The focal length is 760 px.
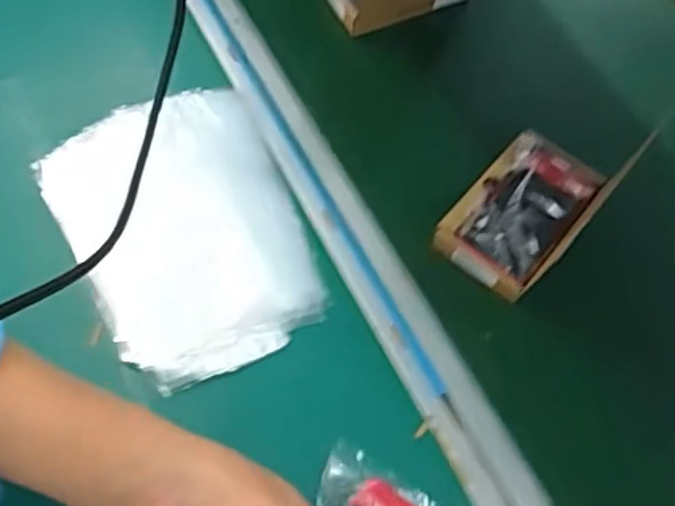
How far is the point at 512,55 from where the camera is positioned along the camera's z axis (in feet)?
2.262

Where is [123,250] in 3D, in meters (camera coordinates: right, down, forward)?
(-0.164, -0.002, 0.579)

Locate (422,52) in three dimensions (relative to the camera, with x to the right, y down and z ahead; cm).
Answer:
(7.9, -18.6, 70.5)

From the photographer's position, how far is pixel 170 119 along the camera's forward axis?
637 mm

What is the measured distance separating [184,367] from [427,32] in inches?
14.99

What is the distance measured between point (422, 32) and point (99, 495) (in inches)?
19.96

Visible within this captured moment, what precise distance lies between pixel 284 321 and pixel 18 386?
237 mm

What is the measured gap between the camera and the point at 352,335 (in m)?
0.555

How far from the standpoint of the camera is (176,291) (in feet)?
1.855

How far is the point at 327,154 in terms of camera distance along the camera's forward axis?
0.694 m

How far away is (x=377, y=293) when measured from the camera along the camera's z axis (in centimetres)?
58.7

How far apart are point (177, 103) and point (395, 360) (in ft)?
0.957

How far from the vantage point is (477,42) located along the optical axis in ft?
2.257

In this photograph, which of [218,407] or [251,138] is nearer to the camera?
[218,407]

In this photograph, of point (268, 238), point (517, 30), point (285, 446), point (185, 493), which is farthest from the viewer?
point (517, 30)

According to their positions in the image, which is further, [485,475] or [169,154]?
[169,154]

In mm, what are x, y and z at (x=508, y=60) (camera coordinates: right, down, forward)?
(156, -176, 692)

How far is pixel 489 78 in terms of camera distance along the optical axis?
2.294ft

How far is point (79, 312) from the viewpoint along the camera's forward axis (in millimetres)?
552

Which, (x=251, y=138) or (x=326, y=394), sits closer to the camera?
(x=326, y=394)

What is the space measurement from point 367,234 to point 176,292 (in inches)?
7.38

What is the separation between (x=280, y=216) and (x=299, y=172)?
5.1 centimetres

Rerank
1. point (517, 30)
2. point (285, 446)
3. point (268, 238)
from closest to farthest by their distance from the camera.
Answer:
1. point (285, 446)
2. point (268, 238)
3. point (517, 30)
